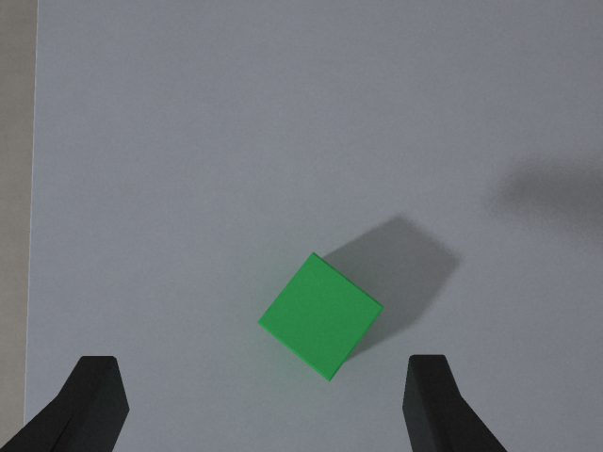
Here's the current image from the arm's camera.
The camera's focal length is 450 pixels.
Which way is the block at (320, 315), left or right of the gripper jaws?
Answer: Right.
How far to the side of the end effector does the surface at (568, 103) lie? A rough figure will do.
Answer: Right by 17cm.
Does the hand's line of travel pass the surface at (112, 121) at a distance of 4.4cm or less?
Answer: No.
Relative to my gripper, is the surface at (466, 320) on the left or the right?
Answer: Right.
